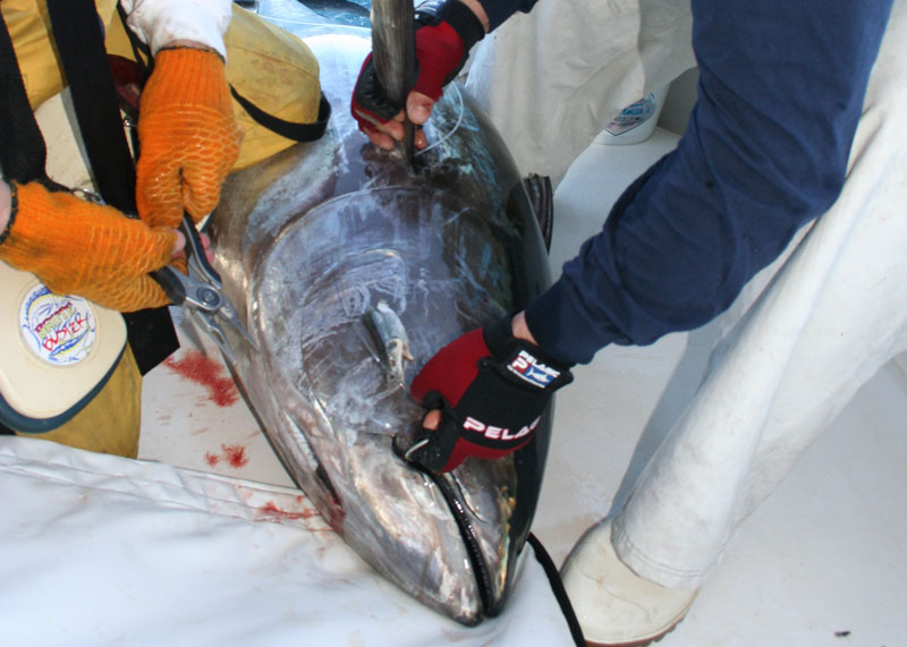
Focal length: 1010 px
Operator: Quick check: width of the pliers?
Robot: ~0.051 m
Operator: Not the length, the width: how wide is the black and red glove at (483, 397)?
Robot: ~0.117 m
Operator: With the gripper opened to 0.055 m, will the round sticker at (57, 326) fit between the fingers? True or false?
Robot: false
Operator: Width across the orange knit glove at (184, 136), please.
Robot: ~0.103 m
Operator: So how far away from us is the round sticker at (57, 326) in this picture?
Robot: ~1.008 m
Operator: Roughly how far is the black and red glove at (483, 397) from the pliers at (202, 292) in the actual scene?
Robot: ~0.307 m
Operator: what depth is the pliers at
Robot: ~1.013 m
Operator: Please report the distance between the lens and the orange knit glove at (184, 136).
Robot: ~1.026 m
